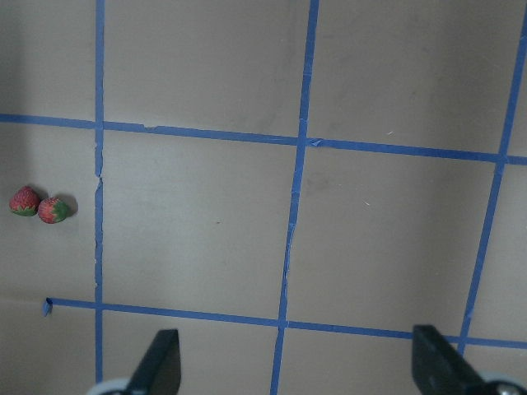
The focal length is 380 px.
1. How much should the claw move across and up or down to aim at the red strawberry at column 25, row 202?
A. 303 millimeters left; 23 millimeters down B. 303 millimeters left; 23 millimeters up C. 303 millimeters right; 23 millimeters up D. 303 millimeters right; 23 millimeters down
B
